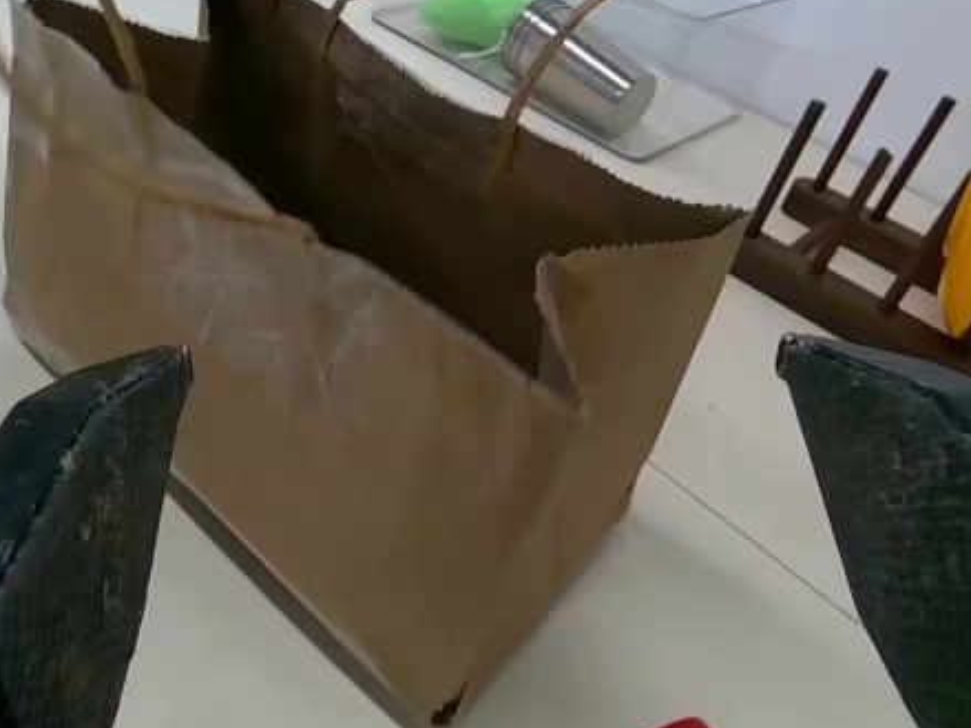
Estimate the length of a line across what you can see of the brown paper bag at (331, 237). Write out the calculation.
Physical span ≈ 13.5 cm
Endpoints: (197, 503), (411, 79)
Span in pixels = sqrt((411 - 197)^2 + (503 - 79)^2) = 475 px
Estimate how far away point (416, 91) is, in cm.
25.2
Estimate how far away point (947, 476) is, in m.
0.071
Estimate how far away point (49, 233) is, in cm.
25.7
